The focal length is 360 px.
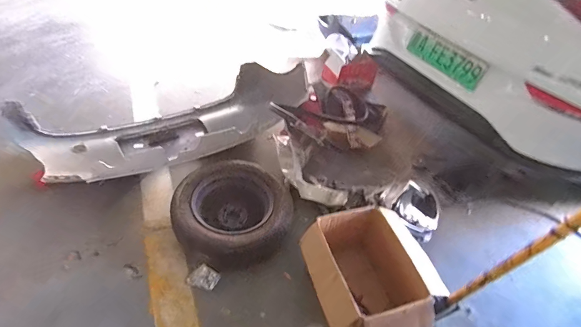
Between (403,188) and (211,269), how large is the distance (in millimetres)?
875

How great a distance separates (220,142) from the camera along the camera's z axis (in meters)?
1.813

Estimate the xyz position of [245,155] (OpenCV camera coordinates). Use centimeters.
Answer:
(-23.5, -4.1, 189.1)

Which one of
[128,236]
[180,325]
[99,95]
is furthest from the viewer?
[99,95]

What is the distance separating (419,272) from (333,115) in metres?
1.117

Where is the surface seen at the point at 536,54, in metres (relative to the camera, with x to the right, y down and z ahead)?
(1.224, -0.543, 1.813)

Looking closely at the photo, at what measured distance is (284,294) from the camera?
1.388 meters

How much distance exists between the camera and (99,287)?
1391 millimetres

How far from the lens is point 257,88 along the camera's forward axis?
85.17 inches

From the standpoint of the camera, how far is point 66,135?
180.8 centimetres

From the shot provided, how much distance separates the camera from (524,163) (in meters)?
1.962

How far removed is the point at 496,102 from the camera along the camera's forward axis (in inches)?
80.02

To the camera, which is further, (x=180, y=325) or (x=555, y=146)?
(x=555, y=146)

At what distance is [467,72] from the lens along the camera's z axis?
1726 millimetres

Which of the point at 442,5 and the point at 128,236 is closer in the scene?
the point at 128,236

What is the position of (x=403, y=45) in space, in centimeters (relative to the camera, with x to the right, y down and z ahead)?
(66.4, -69.7, 214.5)

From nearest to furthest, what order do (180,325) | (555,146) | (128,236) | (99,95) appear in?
(180,325)
(128,236)
(555,146)
(99,95)

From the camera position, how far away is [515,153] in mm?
2013

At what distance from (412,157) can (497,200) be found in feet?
1.783

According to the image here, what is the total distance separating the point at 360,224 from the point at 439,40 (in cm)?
104.4

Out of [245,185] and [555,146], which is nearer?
[245,185]

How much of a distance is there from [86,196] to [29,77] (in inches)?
45.75

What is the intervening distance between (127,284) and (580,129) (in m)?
2.136
